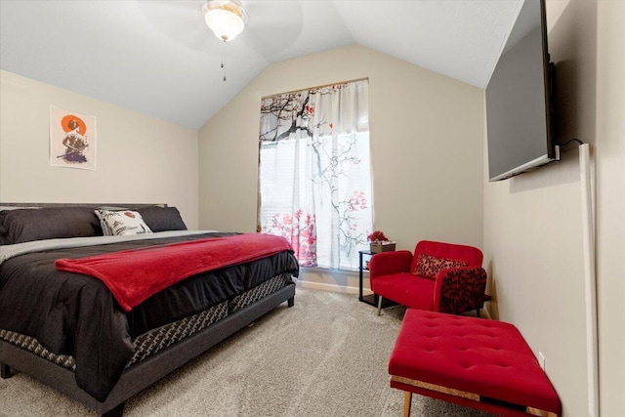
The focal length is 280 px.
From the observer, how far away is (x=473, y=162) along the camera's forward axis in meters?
2.87

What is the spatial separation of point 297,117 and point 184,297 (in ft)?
8.80

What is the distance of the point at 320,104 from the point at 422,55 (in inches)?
49.5

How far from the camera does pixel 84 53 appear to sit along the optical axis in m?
2.63

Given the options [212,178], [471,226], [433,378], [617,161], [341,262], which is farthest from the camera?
[212,178]

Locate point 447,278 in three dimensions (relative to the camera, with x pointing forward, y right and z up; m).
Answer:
(2.04, 0.97, -0.51)

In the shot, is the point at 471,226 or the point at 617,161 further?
the point at 471,226

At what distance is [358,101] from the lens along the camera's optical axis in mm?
3383

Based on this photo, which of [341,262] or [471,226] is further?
[341,262]

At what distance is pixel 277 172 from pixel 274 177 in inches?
3.1

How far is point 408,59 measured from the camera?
9.93 feet

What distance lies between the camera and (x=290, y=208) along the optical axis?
12.2ft

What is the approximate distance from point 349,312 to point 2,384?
2459 mm

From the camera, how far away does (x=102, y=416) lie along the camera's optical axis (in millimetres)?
1299

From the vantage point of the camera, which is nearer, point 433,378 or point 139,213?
point 433,378

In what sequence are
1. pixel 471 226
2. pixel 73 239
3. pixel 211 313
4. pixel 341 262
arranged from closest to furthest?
pixel 211 313, pixel 73 239, pixel 471 226, pixel 341 262

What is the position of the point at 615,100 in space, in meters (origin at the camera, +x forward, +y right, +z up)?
(0.77, 0.82, 0.29)

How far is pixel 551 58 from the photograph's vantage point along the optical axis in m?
1.18

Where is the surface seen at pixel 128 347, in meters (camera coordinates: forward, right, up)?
(1.25, -0.81, -0.61)

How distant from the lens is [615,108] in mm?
772

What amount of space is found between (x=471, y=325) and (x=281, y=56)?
3.60 metres

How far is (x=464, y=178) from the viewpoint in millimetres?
2902

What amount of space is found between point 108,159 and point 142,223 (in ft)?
3.24
